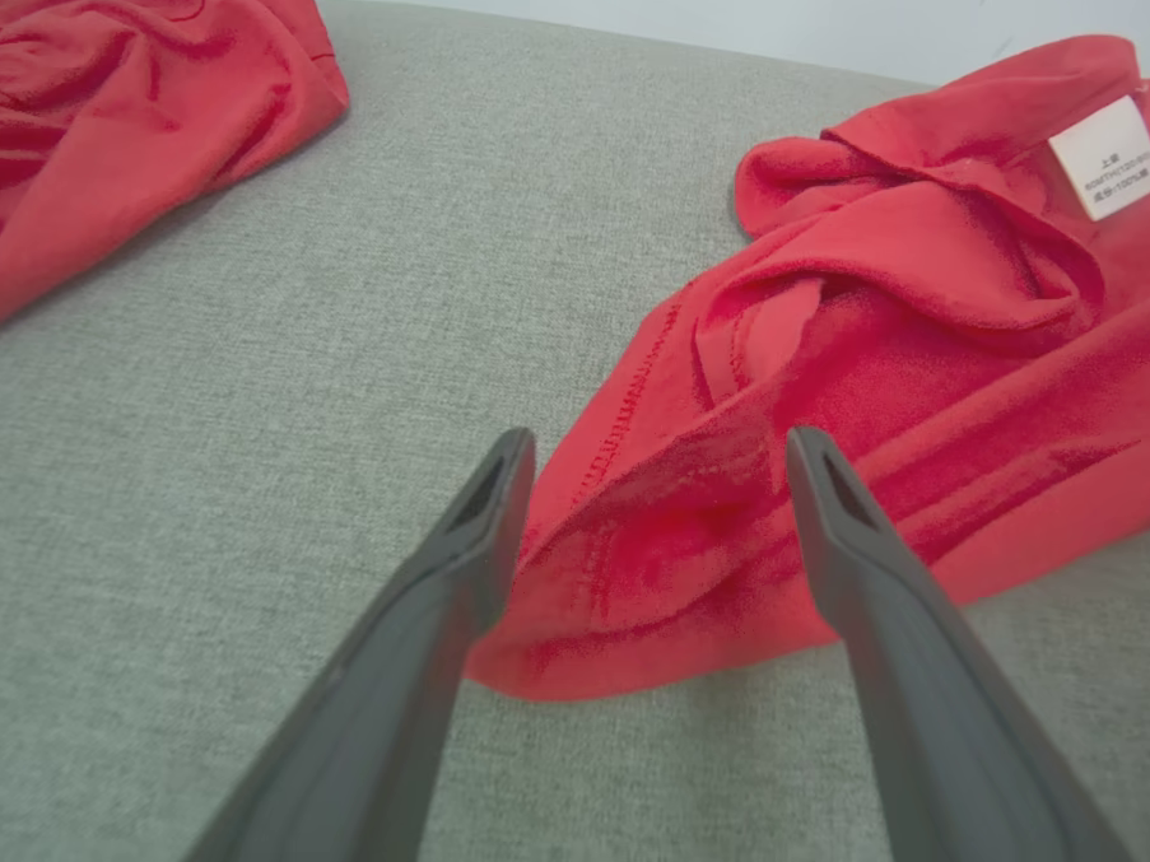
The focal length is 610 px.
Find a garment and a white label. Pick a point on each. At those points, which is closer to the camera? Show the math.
Garment: at (1079, 380), depth ≈ 17.3 cm
White label: at (1107, 153), depth ≈ 19.3 cm
Comparison: 17.3 < 19.3
Closer to the camera: garment
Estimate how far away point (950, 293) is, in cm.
16.3
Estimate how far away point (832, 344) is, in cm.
16.3
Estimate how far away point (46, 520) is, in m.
0.133
